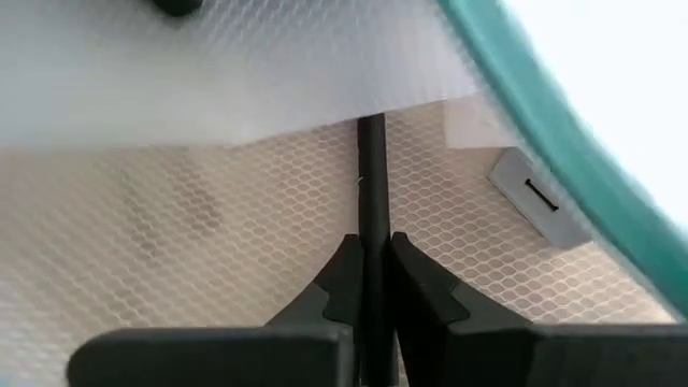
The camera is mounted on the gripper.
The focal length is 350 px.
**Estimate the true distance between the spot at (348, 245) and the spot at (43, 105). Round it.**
Measured point to point, the spot at (348, 245) and the spot at (43, 105) are 5 inches apart.

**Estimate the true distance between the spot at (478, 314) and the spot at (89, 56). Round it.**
Measured point to point, the spot at (478, 314) and the spot at (89, 56) are 6 inches apart.

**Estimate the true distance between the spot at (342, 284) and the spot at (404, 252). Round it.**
Measured point to point, the spot at (342, 284) and the spot at (404, 252) are 1 inch apart.

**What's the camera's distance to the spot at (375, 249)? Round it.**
The range from the camera to the spot at (375, 249) is 4 inches.

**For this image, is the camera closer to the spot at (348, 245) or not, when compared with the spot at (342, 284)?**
No

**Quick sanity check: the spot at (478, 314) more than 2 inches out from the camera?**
Yes

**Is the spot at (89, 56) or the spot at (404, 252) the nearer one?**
In the comparison between the spot at (89, 56) and the spot at (404, 252), the closer to the camera is the spot at (404, 252).

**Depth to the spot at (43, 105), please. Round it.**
From the lens, the spot at (43, 105) is about 5 inches away.

